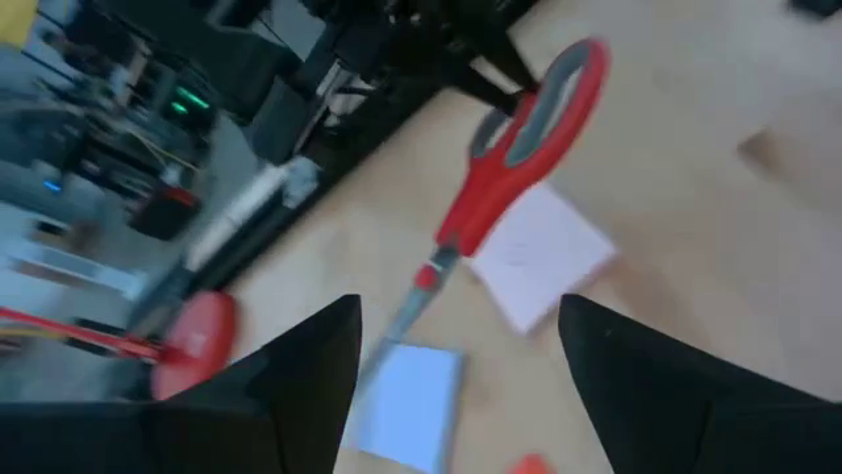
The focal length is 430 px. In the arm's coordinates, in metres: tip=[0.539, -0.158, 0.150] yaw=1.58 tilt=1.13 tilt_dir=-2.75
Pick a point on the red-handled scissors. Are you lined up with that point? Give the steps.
Red-handled scissors: pixel (516, 162)
Going straight down, the gripper lands at: (642, 426)
Gap right in the picture ≈ 0.014 m (measured parallel to the ground, though from here the point appears left of the landing spot)
Gap up in the picture ≈ 0.066 m
Picture right, in the arm's axes = (cos(yaw), sin(yaw)) = (cos(1.58), sin(1.58)) = (-0.009, 1.000)
Picture up, in the arm's axes = (-sin(yaw), cos(yaw)) = (-1.000, -0.009)
Move = gap right × picture right + gap up × picture up = 0.014 × (-0.009, 1.000) + 0.066 × (-1.000, -0.009) = (-0.066, 0.013) m
New position = tip + move = (0.539, -0.158) + (-0.066, 0.013) = (0.473, -0.145) m
Length of the move = √((-0.066)² + 0.013²) = 0.067 m
Lined up (within 0.02 m)? 0.067 ≥ 0.02, so no
